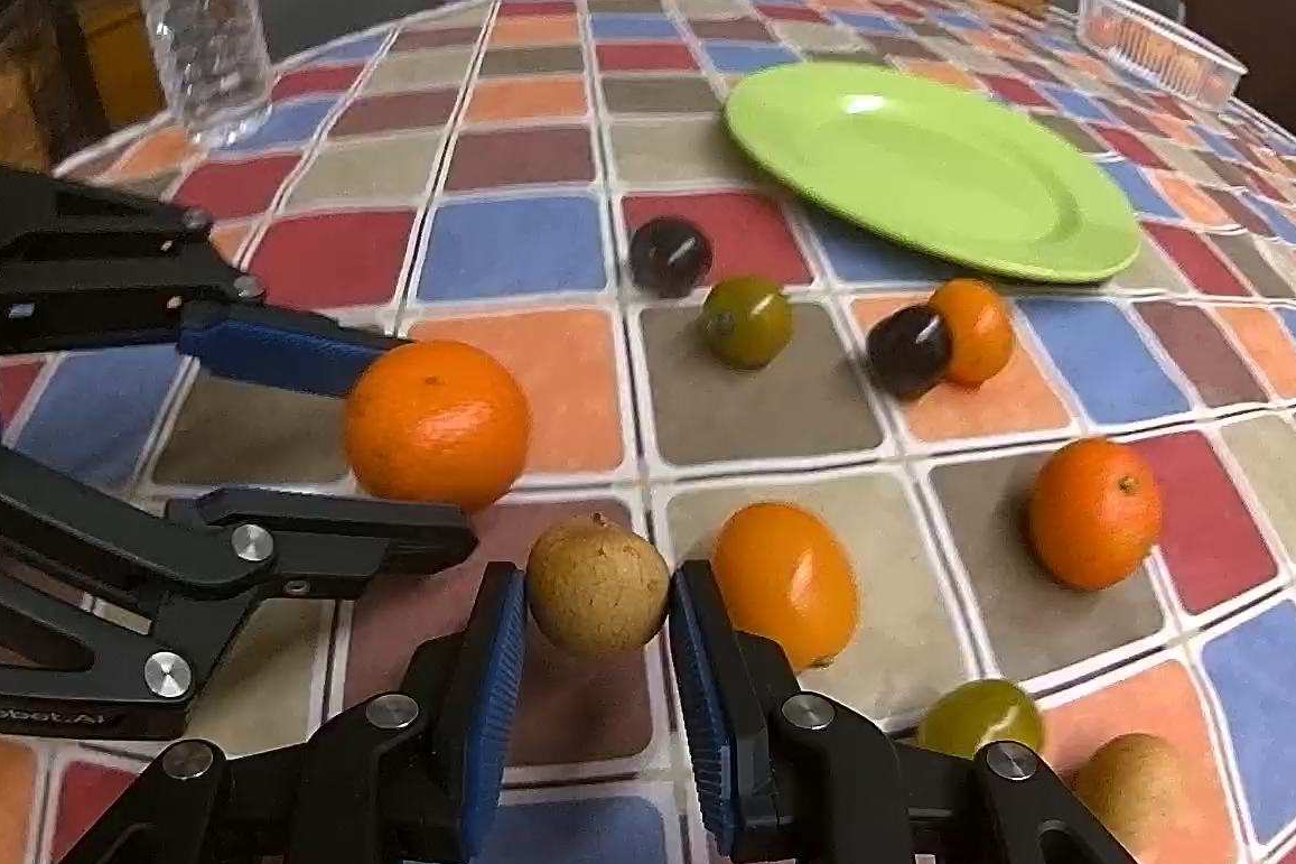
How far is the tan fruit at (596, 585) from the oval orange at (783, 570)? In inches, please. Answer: The distance is about 1.7 in.
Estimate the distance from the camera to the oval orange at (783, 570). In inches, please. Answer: Approximately 5.1 in.
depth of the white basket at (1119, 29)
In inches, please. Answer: 22.2 in, roughly.
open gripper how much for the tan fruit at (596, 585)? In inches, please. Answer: Best guess: 0.9 in.
